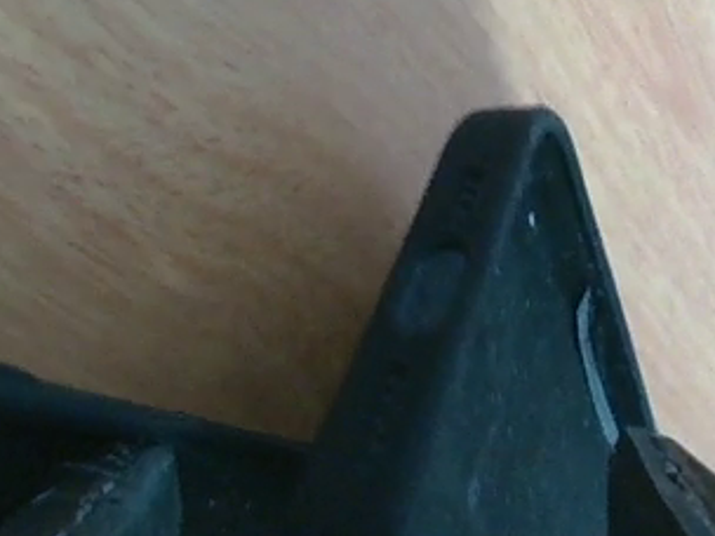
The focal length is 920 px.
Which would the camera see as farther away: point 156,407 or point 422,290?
point 156,407

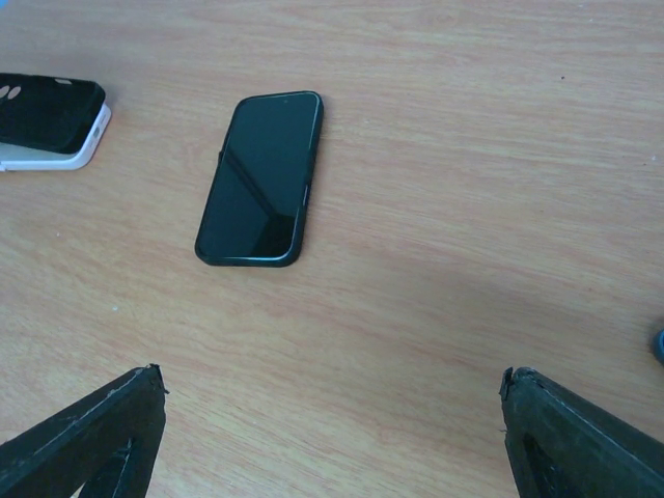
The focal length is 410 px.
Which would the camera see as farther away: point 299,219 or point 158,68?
point 158,68

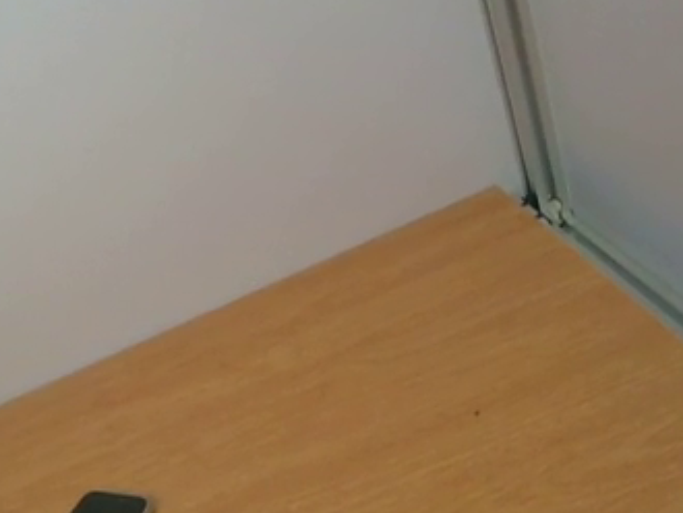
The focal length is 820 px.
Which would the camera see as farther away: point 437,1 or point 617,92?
point 437,1

